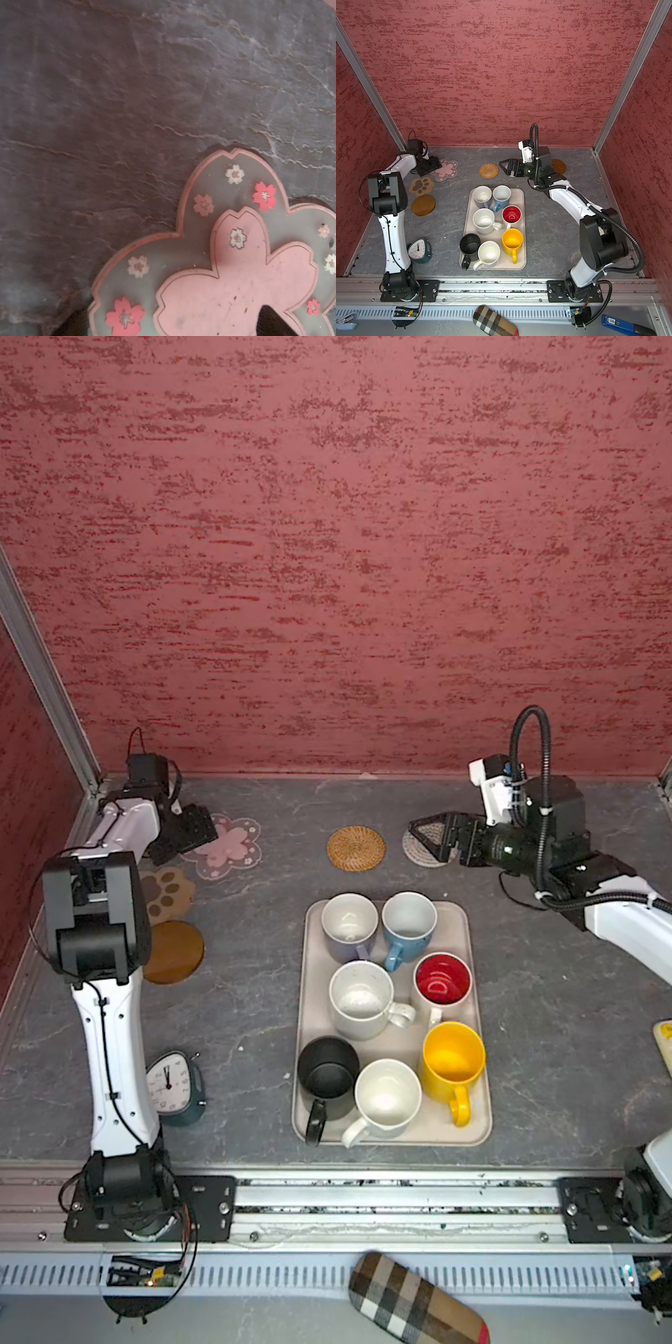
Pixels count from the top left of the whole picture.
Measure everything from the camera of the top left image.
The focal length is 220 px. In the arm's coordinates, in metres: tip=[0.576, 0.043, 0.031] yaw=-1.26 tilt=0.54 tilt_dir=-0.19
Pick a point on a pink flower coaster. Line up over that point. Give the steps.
Pink flower coaster: pixel (235, 271)
Spot straight below the gripper: (163, 306)
Error right in the image ≈ 0.039 m
Error up in the image ≈ 0.012 m
Image right, in the arm's axes = (cos(yaw), sin(yaw)) = (cos(-1.26), sin(-1.26)) = (0.306, -0.952)
Image up, in the arm's axes = (-sin(yaw), cos(yaw)) = (0.952, 0.306)
Move = error right * image right + error up * image up = 0.039 * (0.306, -0.952) + 0.012 * (0.952, 0.306) = (0.023, -0.033) m
Goal = tip + move = (0.576, 0.043) + (0.023, -0.033) = (0.599, 0.010) m
Distance to move = sqrt(0.023^2 + (-0.033)^2) = 0.040 m
Lined up to begin with (within 0.02 m)? 0.040 >= 0.02, so no
